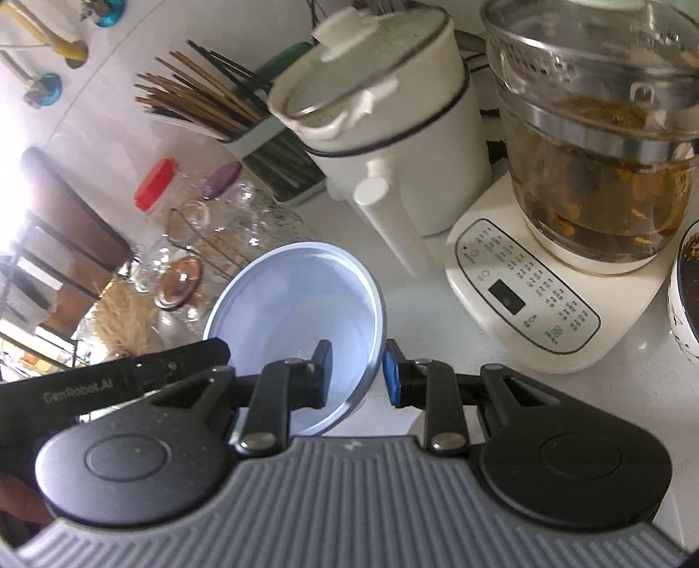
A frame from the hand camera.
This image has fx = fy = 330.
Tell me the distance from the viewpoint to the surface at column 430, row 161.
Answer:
It's roughly 23.5 centimetres from the lens.
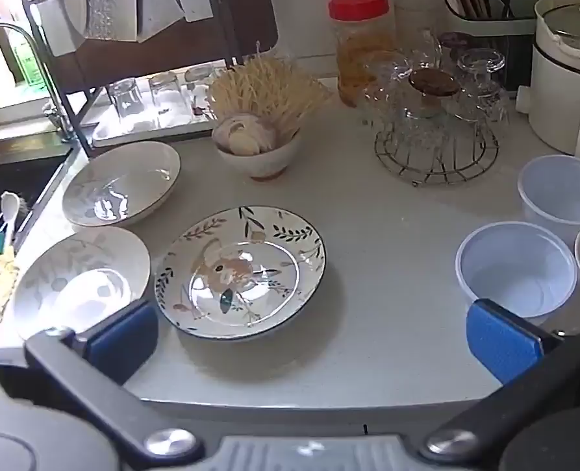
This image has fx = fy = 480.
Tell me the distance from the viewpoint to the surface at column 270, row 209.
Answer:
It's roughly 54.7 centimetres from the lens.
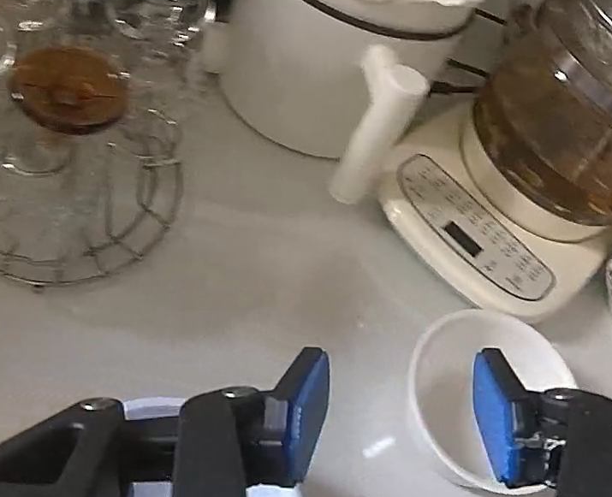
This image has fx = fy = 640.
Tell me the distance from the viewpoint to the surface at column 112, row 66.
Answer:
It's roughly 29.7 centimetres from the lens.
